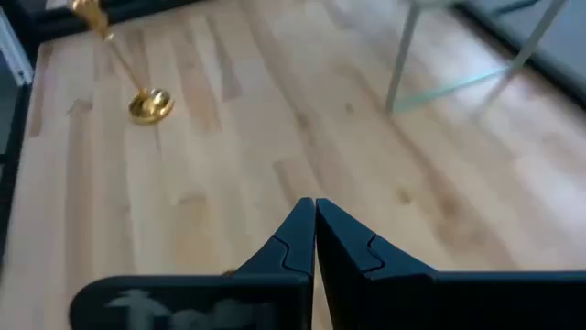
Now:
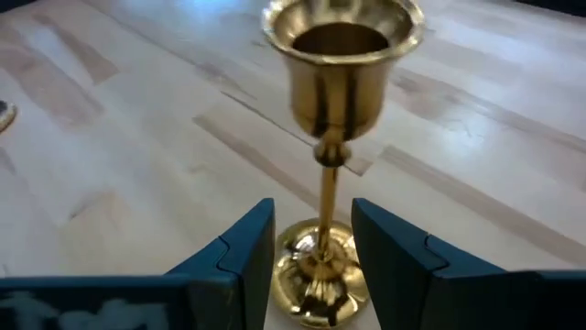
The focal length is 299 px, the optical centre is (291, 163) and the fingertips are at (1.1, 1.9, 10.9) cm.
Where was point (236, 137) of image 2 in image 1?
[293, 191]
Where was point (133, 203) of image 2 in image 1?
[213, 210]
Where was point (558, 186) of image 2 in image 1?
out of view
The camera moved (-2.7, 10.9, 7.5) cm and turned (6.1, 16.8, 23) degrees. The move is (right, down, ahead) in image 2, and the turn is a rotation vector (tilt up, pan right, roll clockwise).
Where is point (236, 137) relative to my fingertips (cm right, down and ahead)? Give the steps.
Same point in image 1: (293, 191)
Lens distortion: small
With the camera's turn undone = (293, 191) rotated by (-6.1, -16.8, -23) degrees = (223, 239)
Parallax in y = 239 - 137 = 102 px
Pixels from centre = 239 - 163 = 76 px
Depth = (focal length × move down - pixels from centre × move ahead) / parallax = (299 × 10.9 - 76 × 7.5) / 102 = (3259.1 - 570) / 102 = 2689.1 / 102 = 26.4 cm
Right of the camera = (x - centre x) × depth / focal length = (236 - 291) × 26.4 / 299 = -4.9 cm
Down from the camera = (y - centre y) × depth / focal length = (137 - 163) × 26.4 / 299 = -2.3 cm
Offset = (right, down, depth) - fingertips = (-4.9, -2.3, 26.4) - (1.1, 1.9, 10.9) = (-6.0, -4.2, 15.5) cm
Between the fingers? no
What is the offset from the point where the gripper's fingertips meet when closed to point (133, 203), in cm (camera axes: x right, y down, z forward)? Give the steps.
Same point in image 1: (213, 210)
Lens distortion: small
With the camera's turn undone = (213, 210) rotated by (-6.1, -16.8, -23) degrees = (144, 301)
Parallax in y = 301 - 203 = 98 px
Pixels from centre = 301 - 163 = 138 px
Depth = (focal length × move down - pixels from centre × move ahead) / parallax = (299 × 10.9 - 138 × 7.5) / 98 = (3259.1 - 1035) / 98 = 2224.1 / 98 = 22.7 cm
Right of the camera = (x - centre x) × depth / focal length = (133 - 291) × 22.7 / 299 = -12.0 cm
Down from the camera = (y - centre y) × depth / focal length = (203 - 163) × 22.7 / 299 = 3.0 cm
Offset = (right, down, depth) - fingertips = (-12.0, 3.0, 22.7) - (1.1, 1.9, 10.9) = (-13.1, 1.1, 11.8) cm
Between the fingers? no
